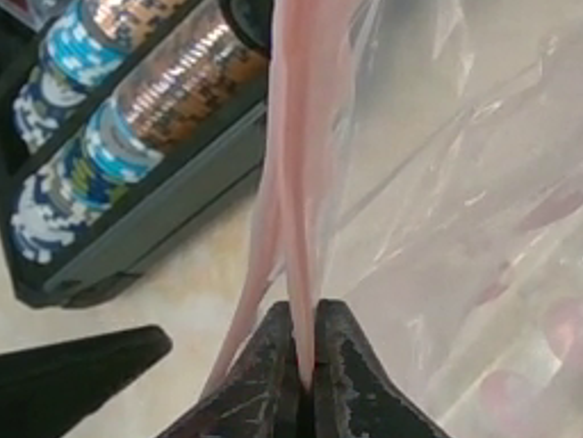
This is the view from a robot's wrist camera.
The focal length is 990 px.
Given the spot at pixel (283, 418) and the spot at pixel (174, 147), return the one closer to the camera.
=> spot at pixel (283, 418)
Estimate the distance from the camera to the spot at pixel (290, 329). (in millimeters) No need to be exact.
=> 128
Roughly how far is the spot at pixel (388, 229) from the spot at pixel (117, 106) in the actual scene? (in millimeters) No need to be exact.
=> 127
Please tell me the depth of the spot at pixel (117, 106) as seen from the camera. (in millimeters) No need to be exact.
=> 416
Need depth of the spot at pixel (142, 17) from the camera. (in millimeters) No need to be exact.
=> 419
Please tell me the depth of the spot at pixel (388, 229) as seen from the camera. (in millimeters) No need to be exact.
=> 380
